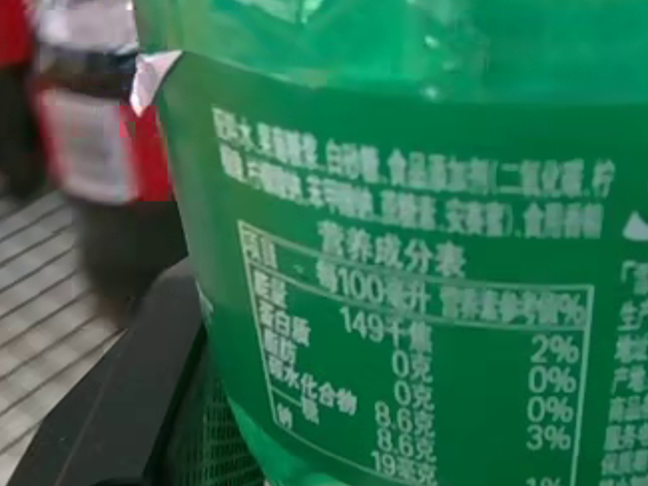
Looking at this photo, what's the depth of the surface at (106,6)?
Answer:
21.1 cm
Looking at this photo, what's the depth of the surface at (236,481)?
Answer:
7.6 cm
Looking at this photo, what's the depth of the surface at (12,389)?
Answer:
26.7 cm
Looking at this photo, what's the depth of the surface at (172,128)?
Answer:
5.9 cm
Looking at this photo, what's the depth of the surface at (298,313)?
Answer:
5.7 cm
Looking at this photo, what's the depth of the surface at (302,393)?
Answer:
6.0 cm
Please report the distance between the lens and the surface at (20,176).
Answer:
33.0 cm
